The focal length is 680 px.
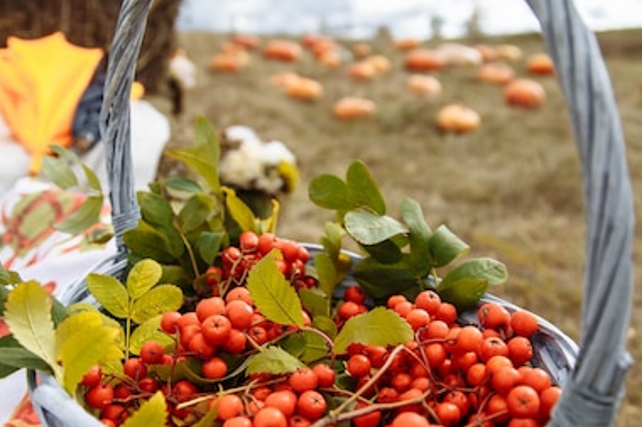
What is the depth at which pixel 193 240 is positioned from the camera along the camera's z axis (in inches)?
36.0

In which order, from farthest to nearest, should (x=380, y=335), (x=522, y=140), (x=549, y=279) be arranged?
(x=522, y=140) > (x=549, y=279) > (x=380, y=335)

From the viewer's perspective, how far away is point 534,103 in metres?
4.20

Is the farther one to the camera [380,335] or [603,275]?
[380,335]

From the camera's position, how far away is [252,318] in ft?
2.31

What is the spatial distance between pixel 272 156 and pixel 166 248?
3.04 feet

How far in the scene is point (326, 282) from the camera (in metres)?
0.83

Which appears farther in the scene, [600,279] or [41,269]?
[41,269]

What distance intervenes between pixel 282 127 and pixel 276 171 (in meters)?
1.82

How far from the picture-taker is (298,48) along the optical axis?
5352 mm

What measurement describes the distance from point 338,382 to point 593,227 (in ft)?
1.11

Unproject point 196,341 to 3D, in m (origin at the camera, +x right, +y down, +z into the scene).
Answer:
(-0.13, 0.13, 0.69)

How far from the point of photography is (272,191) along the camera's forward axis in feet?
5.76

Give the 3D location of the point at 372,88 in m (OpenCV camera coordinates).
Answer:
(0.34, -0.81, 4.49)

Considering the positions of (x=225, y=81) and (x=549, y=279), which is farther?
(x=225, y=81)

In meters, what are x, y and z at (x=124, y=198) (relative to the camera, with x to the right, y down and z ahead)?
(-0.25, -0.02, 0.88)

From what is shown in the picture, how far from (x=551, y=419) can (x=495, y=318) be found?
0.22 meters

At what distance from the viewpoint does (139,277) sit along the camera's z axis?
0.73 metres

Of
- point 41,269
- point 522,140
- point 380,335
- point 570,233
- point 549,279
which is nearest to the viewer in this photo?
point 380,335

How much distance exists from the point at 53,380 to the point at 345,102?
3.43 metres

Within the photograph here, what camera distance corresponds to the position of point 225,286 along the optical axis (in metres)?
0.85

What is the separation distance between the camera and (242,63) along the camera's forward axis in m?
4.73

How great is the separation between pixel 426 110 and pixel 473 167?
2.66 feet
